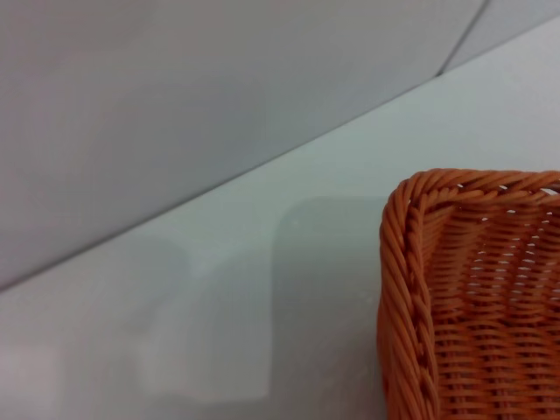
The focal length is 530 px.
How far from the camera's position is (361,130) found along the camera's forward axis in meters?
0.362

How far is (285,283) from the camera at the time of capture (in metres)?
0.315

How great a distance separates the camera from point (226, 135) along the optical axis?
286 millimetres

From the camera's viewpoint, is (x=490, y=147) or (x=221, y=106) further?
(x=490, y=147)

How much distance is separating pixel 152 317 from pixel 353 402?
120 millimetres

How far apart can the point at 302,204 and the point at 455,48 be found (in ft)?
0.497

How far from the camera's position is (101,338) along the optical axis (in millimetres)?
296

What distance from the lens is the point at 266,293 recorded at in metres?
0.312

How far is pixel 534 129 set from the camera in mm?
368

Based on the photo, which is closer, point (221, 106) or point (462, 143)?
point (221, 106)

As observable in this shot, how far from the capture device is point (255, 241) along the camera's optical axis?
0.325 m

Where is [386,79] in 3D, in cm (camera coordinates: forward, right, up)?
(34.5, 7.2, 8.6)

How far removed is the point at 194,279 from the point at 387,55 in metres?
0.175

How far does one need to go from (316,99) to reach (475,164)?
0.398 ft

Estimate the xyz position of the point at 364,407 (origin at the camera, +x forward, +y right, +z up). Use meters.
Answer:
(0.286, 0.048, -0.104)

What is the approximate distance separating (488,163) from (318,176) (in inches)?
4.46

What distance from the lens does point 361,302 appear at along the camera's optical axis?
0.312 meters

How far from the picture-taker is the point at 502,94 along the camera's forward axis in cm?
38.0

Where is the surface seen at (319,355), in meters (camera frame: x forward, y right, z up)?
(0.298, 0.025, -0.080)

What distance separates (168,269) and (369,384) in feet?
0.429
